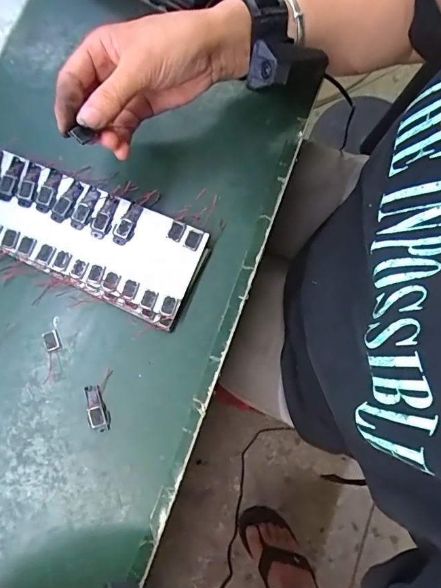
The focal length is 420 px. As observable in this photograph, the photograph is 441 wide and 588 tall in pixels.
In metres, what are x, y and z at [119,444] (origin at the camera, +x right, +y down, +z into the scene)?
(-0.085, 0.126, 0.356)

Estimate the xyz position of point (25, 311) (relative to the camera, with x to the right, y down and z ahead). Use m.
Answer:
(-0.171, 0.015, 0.368)

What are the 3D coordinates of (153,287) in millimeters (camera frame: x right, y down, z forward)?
(-57, -6, 359)

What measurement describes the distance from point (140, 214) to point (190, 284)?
7.5cm

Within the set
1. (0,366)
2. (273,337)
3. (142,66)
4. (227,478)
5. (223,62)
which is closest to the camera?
(142,66)

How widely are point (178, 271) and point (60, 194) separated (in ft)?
0.41

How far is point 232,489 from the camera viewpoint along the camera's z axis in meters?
1.03

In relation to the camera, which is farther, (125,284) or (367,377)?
(125,284)

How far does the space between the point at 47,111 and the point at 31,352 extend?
0.800 ft

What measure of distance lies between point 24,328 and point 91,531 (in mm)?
176

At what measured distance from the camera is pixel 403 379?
0.26 meters

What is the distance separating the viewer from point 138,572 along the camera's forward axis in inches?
13.36

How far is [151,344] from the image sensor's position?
36.7cm

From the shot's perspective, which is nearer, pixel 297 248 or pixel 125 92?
pixel 125 92

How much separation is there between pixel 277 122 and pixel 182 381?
0.26 meters

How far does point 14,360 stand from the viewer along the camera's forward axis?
0.36 m

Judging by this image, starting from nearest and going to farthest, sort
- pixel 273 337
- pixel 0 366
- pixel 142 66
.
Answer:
pixel 142 66, pixel 0 366, pixel 273 337

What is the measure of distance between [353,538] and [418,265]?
0.98 m

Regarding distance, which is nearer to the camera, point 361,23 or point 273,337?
point 361,23

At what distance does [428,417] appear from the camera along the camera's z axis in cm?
24.1

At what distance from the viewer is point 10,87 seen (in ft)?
1.28

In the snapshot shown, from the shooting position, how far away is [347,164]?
562 millimetres

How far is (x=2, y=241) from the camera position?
35.9 cm
